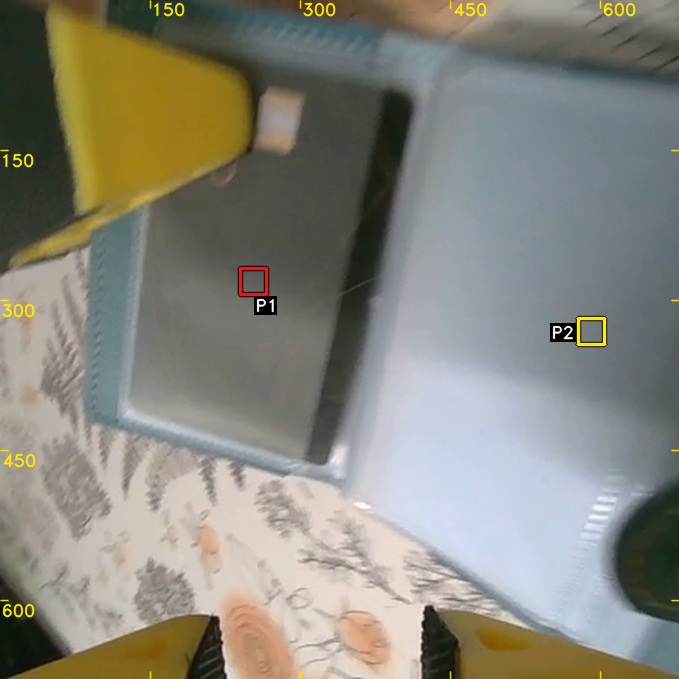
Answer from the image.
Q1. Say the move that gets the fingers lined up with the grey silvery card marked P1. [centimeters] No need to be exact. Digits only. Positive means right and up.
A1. [-1, 3]

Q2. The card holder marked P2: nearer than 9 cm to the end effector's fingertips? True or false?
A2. True.

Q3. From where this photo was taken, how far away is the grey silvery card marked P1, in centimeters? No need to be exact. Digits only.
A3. 15

